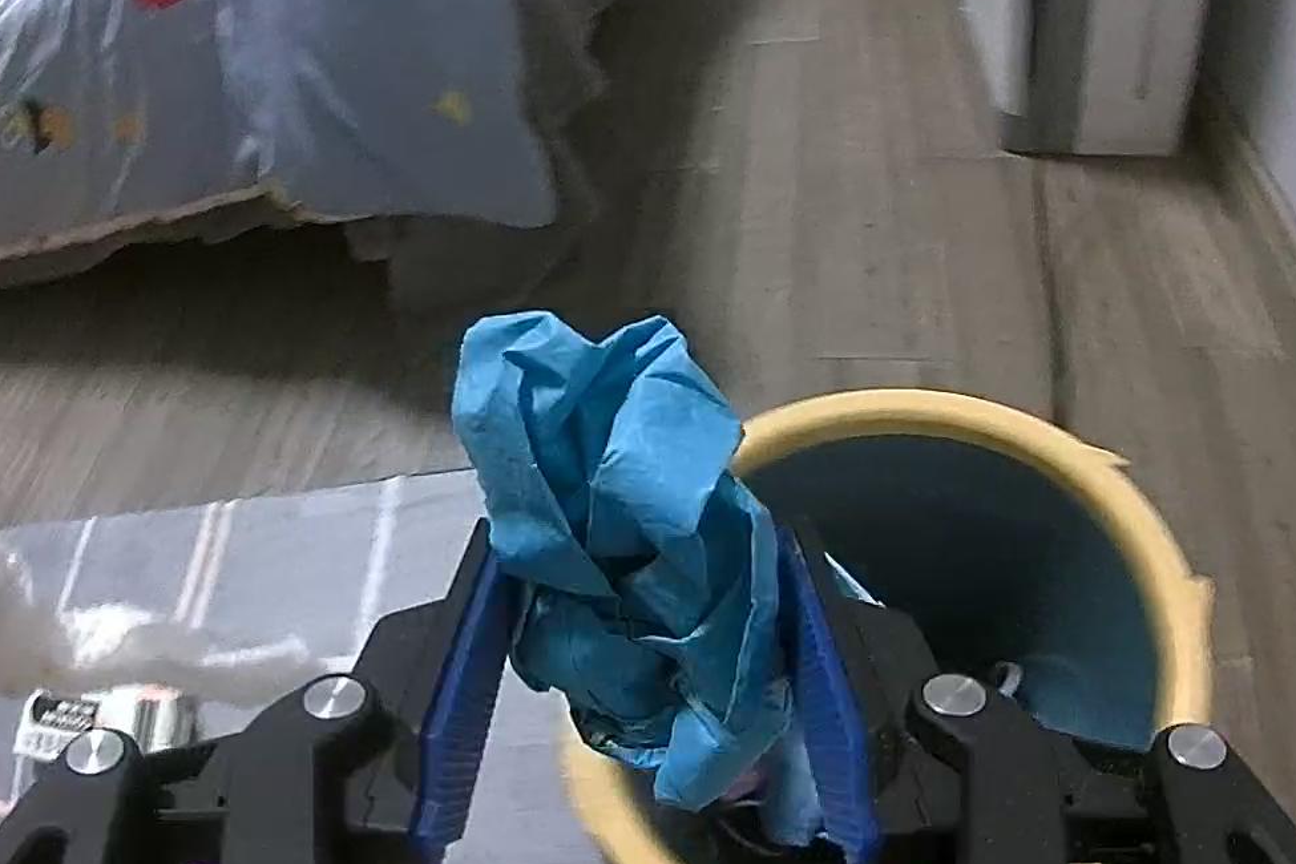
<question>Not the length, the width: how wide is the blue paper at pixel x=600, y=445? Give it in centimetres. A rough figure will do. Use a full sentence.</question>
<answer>Edge to edge, the blue paper at pixel x=600, y=445 spans 3 centimetres.</answer>
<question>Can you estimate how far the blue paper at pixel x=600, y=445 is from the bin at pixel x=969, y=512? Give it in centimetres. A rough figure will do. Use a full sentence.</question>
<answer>In the real scene, the bin at pixel x=969, y=512 and the blue paper at pixel x=600, y=445 are separated by 32 centimetres, point to point.</answer>
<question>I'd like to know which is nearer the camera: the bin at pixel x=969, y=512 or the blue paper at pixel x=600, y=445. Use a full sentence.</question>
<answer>Looking at the bin at pixel x=969, y=512 and the blue paper at pixel x=600, y=445, the camera sits closer to the blue paper.</answer>
